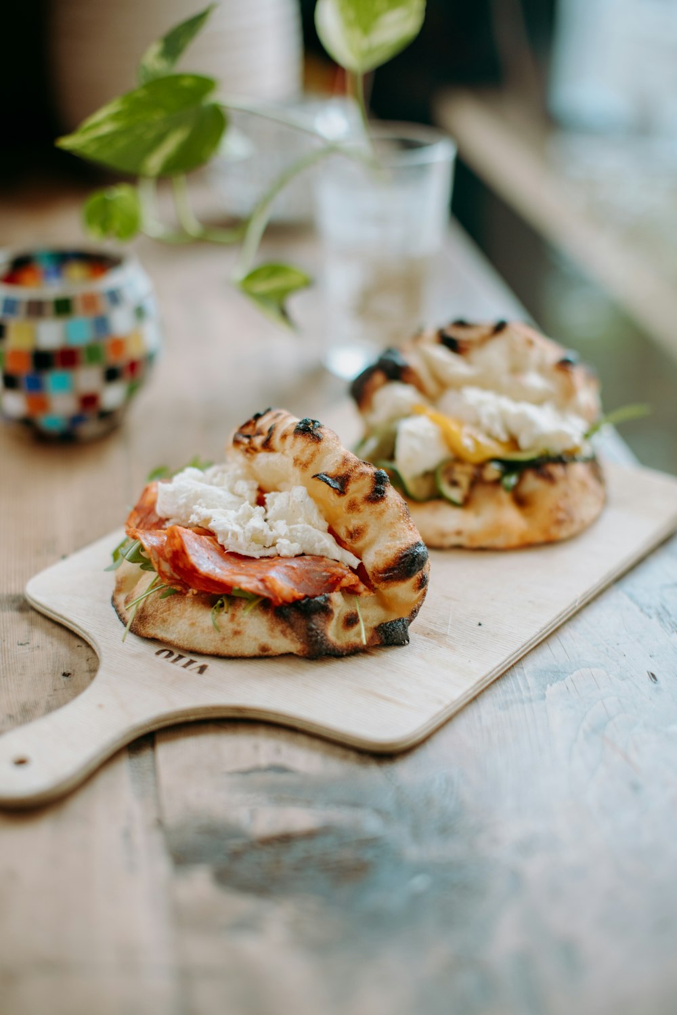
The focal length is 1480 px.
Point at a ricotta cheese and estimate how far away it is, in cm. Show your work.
Position in the image: (249, 516)
Edges: (160, 484), (358, 559)
Apparent size = √((358 − 160)² + (559 − 484)²) = 212 px
True size ≈ 7.9 cm
Distance from the camera = focal length × true size / apparent size = 1480 × 7.9 / 212 = 55.2 cm
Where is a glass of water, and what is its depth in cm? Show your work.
Position in the image: (380, 239)
Edges: (348, 376), (407, 125)
Apparent size = √((407 − 348)² + (376 − 125)²) = 258 px
True size ≈ 14.2 cm
Distance from the camera = focal length × true size / apparent size = 1480 × 14.2 / 258 = 81.5 cm
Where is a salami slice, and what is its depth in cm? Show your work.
Position in the image: (239, 569)
Edges: (132, 537), (367, 590)
Apparent size = √((367 − 132)² + (590 − 537)²) = 241 px
True size ≈ 8.7 cm
Distance from the camera = focal length × true size / apparent size = 1480 × 8.7 / 241 = 53.4 cm
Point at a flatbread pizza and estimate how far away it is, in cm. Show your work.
Position in the image: (273, 549)
Edges: (115, 561), (422, 543)
Apparent size = √((422 − 115)² + (561 − 543)²) = 308 px
True size ≈ 11.3 cm
Distance from the camera = focal length × true size / apparent size = 1480 × 11.3 / 308 = 54.3 cm
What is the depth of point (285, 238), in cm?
108.9
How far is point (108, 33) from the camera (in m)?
1.07
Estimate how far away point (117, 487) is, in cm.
69.4
